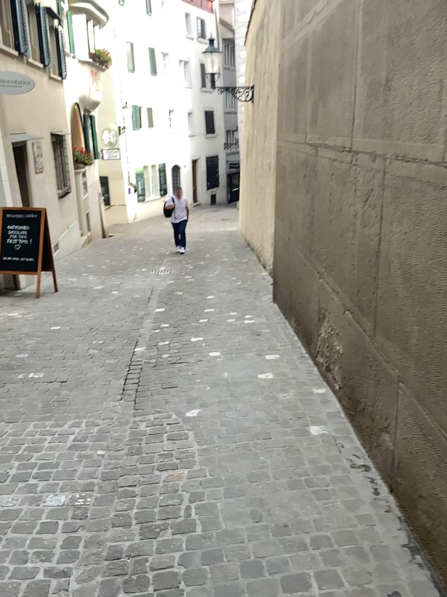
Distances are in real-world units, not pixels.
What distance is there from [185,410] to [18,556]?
154 cm

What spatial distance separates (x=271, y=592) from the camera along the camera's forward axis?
2.10m

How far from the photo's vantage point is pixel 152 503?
8.98 feet

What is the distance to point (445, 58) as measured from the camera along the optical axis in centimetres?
195

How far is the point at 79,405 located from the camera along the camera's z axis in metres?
3.93

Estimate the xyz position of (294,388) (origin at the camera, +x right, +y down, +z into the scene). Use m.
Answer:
(0.49, 0.62, 4.09)

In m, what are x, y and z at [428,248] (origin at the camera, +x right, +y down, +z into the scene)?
(0.75, -0.18, 2.14)

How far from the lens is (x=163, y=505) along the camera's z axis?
2.71 metres

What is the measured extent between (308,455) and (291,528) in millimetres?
655

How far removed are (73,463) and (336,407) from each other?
1.59m

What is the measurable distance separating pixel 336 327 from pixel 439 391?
67.3 inches

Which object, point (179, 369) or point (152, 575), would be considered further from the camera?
point (179, 369)

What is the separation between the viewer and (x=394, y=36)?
248cm

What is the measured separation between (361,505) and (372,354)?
0.73 m

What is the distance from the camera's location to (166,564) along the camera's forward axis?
230 centimetres

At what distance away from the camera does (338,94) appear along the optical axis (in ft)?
11.4

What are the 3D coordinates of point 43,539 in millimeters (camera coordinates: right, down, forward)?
(-746, 996, 2498)

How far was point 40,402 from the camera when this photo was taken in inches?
157

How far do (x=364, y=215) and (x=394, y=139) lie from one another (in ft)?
1.90
